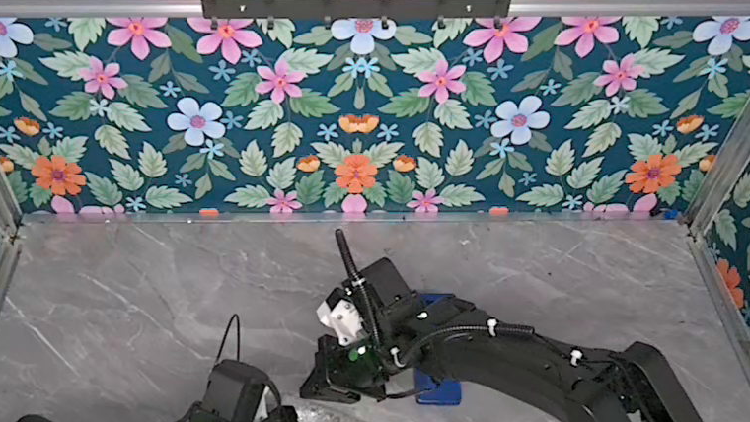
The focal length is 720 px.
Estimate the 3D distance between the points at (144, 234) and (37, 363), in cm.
28.2
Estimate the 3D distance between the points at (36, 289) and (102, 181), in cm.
21.2
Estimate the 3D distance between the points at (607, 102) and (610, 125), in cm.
4.6
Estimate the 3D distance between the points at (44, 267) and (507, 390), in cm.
80.6
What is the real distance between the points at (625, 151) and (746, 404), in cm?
42.6
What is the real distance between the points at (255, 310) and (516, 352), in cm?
53.6
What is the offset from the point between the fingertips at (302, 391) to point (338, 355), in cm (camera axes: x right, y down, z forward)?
4.6, -5.5, -7.3
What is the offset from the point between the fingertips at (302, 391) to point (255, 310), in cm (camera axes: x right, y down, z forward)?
-7.6, -10.1, 16.4
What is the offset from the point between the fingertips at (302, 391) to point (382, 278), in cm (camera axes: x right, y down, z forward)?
9.1, -14.7, -14.9
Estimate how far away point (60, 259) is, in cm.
116.7
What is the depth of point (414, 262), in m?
1.169
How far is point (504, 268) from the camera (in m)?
1.164
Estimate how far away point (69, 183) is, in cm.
121.2
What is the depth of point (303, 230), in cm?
122.1
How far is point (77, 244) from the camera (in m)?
1.199
